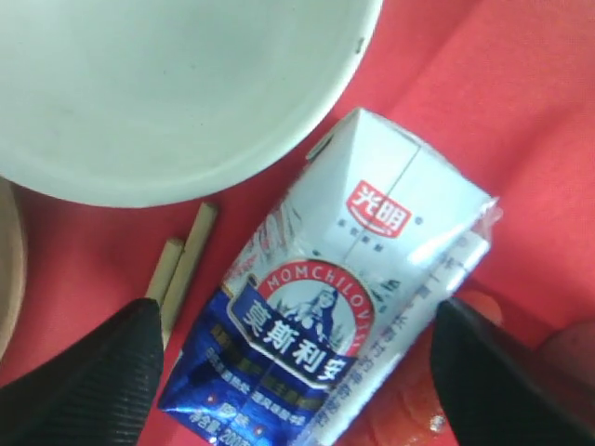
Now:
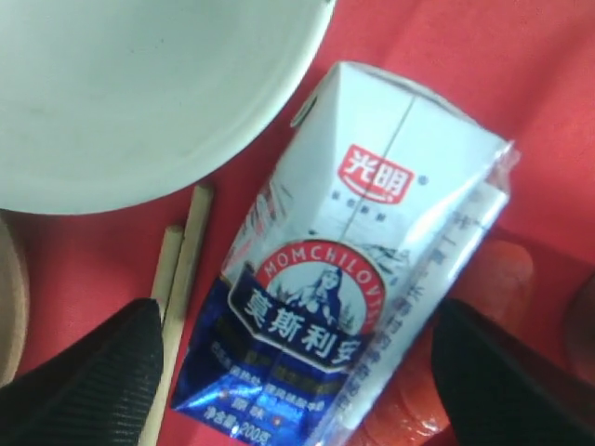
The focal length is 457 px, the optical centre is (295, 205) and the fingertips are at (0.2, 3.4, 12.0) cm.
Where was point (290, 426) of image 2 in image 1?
[270, 436]
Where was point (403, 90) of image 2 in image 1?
[410, 140]
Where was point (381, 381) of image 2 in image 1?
[359, 403]
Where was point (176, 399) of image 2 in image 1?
[164, 400]
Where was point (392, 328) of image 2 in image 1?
[376, 352]
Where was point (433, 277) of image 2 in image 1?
[417, 309]
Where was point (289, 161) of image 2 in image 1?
[302, 188]
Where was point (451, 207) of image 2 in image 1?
[439, 249]
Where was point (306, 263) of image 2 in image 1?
[307, 281]
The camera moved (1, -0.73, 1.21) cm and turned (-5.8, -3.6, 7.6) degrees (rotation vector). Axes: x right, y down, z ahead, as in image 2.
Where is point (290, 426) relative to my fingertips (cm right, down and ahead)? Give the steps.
Match in image 1: (270, 436)
Lens distortion: small
Without the rotation = (270, 436) rotated by (5.8, 3.6, -7.6) degrees = (326, 380)
Parallax in y = 380 − 426 = -46 px
Pixels from centre = 380 − 205 = 175 px
Depth = (focal length × move down − pixels from centre × move ahead) ÷ parallax = (457 × (-0.73) − 175 × 1.21) ÷ (-46) = (-333.61 − 211.75) ÷ (-46) = -545.36 ÷ (-46) = 11.9 cm
Right of the camera = (x − centre x) × depth ÷ focal length = (290 − 295) × 11.9 ÷ 457 = -0.1 cm
Down from the camera = (y − centre y) × depth ÷ focal length = (426 − 205) × 11.9 ÷ 457 = 5.8 cm
Offset = (right, down, depth) − fingertips = (-0.1, 5.8, 11.9) − (0.2, 3.4, 12.0) = (-0.3, 2.4, -0.1) cm
Would the fingertips close on that exact spot? no
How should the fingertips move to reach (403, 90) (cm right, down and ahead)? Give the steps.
Match in image 1: (410, 140)
Lens distortion: small
Without the rotation = (410, 140) rotated by (5.8, 3.6, -7.6) degrees = (431, 73)
Parallax in x = 431 − 403 = 28 px
Pixels from centre = 431 − 295 = 136 px
Depth = (focal length × move right − pixels from centre × move ahead) ÷ parallax = (457 × 1 − 136 × 1.21) ÷ 28 = (457 − 164.56) ÷ 28 = 292.44 ÷ 28 = 10.4 cm
Right of the camera = (x − centre x) × depth ÷ focal length = (403 − 295) × 10.4 ÷ 457 = 2.5 cm
Down from the camera = (y − centre y) × depth ÷ focal length = (90 − 205) × 10.4 ÷ 457 = -2.6 cm
Offset = (right, down, depth) − fingertips = (2.5, -2.6, 10.4) − (0.2, 3.4, 12.0) = (2.3, -6.0, -1.6) cm
Would the fingertips close on that exact spot? no
